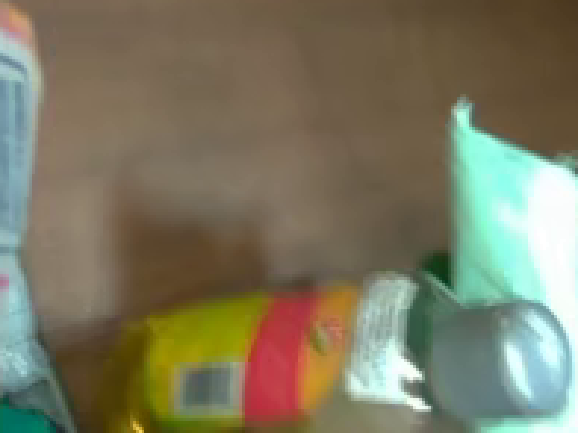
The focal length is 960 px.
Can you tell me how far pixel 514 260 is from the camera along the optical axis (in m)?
0.360

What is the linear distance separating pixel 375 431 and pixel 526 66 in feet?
1.315

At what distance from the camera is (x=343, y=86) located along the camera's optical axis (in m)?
0.494

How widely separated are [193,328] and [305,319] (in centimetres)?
5.2

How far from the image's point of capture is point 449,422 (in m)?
0.275

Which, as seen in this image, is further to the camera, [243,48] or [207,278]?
[243,48]

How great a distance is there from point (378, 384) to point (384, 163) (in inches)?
9.61

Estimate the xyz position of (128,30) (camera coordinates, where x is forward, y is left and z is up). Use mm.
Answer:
(399, 68, 79)

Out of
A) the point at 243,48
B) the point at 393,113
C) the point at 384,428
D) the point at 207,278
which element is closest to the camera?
the point at 384,428

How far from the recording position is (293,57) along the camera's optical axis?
472mm

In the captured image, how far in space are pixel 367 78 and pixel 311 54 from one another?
41 mm

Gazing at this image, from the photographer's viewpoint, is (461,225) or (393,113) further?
(393,113)

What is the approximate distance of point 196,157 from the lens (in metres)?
0.412

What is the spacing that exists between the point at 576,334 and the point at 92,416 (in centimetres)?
17.8

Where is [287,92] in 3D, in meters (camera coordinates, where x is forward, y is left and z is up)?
(0.463, 0.002, 0.060)

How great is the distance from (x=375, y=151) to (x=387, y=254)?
0.174ft

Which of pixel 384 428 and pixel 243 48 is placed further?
pixel 243 48

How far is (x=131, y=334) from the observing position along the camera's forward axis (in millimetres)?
359

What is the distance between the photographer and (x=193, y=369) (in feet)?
1.048

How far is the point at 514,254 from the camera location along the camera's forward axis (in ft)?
1.183

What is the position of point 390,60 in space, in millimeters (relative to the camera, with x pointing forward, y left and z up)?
(528, -52, 84)

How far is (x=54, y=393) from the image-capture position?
0.321 meters

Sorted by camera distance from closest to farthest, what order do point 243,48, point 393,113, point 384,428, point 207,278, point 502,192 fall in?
point 384,428
point 502,192
point 207,278
point 243,48
point 393,113
